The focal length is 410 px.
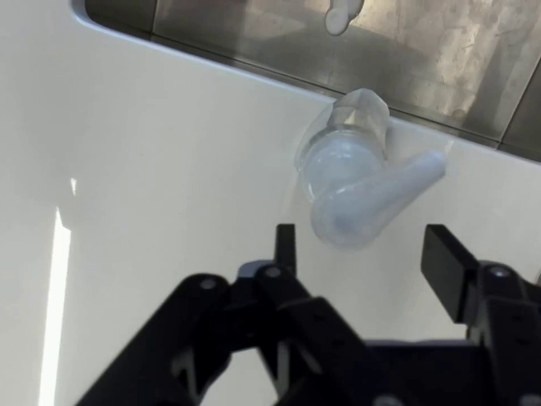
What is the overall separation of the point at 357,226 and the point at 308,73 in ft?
1.16

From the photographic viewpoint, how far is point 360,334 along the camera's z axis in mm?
377

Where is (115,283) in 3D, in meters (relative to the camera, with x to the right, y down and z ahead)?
(-0.148, 0.077, 0.401)

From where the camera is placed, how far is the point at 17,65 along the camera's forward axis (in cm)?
34.2

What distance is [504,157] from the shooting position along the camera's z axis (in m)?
0.31

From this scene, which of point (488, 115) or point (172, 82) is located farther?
point (488, 115)

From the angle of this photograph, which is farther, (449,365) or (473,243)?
(473,243)

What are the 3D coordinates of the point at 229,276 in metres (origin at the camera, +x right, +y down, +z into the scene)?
(-0.037, 0.067, 0.379)

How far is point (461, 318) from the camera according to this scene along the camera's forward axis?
0.444 ft

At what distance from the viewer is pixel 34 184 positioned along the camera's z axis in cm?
37.7

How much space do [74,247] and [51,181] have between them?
0.06 meters

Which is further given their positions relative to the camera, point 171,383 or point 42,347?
point 42,347

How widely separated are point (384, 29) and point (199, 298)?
16.57 inches

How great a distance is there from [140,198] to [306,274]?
16.1 centimetres

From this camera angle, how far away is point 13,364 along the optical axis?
45.6 centimetres

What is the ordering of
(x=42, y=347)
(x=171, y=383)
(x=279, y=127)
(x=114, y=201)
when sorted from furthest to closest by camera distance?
(x=42, y=347) → (x=114, y=201) → (x=279, y=127) → (x=171, y=383)

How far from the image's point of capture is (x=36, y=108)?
1.156 feet

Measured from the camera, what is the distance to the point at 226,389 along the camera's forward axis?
42.2 cm

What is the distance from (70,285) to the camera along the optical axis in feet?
1.34

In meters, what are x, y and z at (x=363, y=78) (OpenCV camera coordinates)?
(0.105, -0.141, 0.464)

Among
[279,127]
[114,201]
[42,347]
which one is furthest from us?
[42,347]

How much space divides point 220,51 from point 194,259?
24.6cm

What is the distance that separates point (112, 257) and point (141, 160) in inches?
4.01
